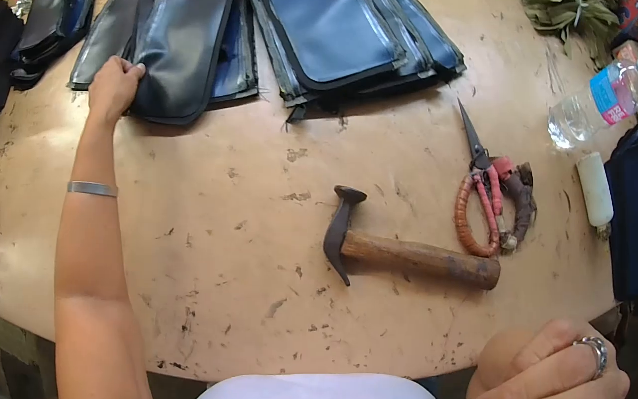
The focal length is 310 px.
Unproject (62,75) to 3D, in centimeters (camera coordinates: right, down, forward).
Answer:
(-43.1, -21.3, 35.0)

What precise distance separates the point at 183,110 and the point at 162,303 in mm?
229

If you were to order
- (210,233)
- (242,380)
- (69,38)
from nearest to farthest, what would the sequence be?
(242,380) < (210,233) < (69,38)

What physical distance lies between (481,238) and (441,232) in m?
0.05

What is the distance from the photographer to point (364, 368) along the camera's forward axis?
0.942 feet

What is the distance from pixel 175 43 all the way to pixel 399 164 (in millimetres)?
318

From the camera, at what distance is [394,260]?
0.29m

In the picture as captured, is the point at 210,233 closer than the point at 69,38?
Yes

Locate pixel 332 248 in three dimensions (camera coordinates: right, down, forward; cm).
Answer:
(1.3, 4.7, 29.2)

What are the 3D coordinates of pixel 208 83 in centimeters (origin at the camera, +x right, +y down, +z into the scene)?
(-12.8, -13.8, 32.6)

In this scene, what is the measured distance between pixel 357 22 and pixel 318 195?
20.7 cm

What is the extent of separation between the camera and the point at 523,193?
305 mm

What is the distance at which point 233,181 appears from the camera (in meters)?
0.32

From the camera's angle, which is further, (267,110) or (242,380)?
(267,110)

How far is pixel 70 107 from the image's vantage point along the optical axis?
33.8cm

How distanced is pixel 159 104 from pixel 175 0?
0.557 ft

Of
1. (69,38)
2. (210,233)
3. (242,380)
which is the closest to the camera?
(242,380)

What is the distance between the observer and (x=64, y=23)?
0.34m

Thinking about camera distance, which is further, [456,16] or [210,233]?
[456,16]

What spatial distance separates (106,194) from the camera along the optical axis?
9.42 inches

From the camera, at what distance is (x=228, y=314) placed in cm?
29.8

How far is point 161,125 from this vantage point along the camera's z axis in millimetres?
330

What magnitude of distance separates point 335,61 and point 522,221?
285mm
